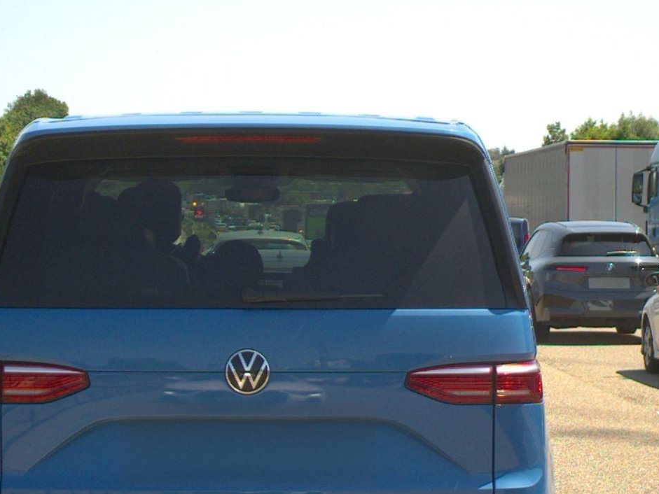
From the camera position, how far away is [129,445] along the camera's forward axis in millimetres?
6996

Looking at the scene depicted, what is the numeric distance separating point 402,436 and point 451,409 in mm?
167

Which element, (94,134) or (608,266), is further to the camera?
(608,266)

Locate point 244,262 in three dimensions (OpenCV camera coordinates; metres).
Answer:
(-0.27, 0.05, 7.52)

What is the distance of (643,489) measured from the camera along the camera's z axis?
14147 millimetres

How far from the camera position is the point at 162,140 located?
275 inches

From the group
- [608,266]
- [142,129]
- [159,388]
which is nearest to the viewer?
[159,388]

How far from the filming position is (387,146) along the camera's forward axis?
6.97 metres

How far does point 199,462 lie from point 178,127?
3.60 feet

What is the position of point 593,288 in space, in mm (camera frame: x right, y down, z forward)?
(3591, 566, 32724)

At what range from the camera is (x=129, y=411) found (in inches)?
274

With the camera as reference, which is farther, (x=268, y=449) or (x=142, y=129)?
(x=142, y=129)

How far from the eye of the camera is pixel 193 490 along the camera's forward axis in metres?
6.96

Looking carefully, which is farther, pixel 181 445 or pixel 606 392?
pixel 606 392

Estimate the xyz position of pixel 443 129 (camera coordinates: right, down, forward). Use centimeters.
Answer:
(37, -38, 773)

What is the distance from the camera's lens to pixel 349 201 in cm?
709

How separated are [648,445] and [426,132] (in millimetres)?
10095

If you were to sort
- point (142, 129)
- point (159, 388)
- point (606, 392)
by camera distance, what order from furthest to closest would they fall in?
1. point (606, 392)
2. point (142, 129)
3. point (159, 388)

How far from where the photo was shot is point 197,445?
7.00 meters

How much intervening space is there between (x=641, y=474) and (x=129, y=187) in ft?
27.9

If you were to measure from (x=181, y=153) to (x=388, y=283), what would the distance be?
717 mm

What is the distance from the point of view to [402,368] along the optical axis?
276 inches

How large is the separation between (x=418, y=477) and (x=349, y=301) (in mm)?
561
